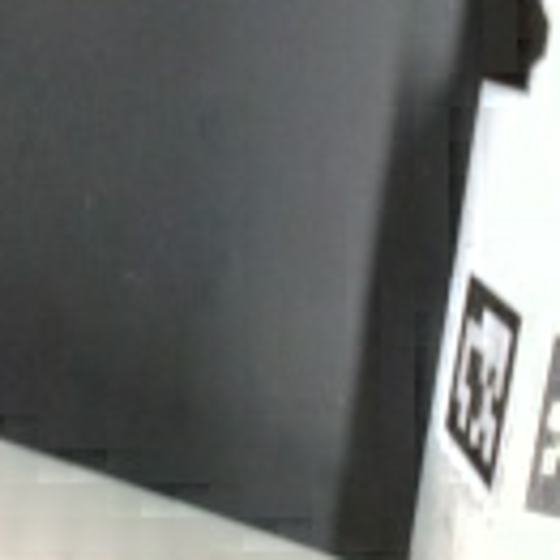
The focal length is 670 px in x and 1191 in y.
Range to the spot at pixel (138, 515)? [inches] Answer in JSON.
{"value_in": 5.3}

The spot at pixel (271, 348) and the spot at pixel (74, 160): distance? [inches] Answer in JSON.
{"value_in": 1.8}

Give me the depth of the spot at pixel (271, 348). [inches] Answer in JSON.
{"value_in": 5.6}

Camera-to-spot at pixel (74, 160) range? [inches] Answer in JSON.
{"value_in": 5.1}

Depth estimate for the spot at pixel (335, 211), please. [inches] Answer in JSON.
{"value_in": 5.6}

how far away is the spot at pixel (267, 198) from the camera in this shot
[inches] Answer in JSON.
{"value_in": 5.4}

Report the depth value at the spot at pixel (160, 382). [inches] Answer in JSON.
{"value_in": 5.4}

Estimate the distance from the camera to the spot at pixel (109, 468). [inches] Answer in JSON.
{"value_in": 5.4}

